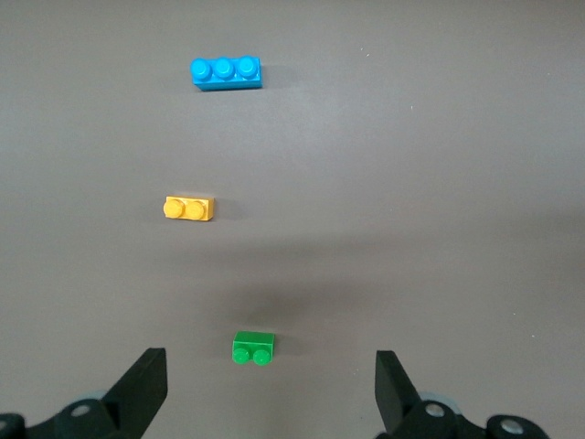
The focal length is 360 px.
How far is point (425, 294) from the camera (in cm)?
57.9
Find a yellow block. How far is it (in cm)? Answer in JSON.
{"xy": [179, 208], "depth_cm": 51.0}
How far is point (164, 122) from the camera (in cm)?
53.5
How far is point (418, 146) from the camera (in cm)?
54.4
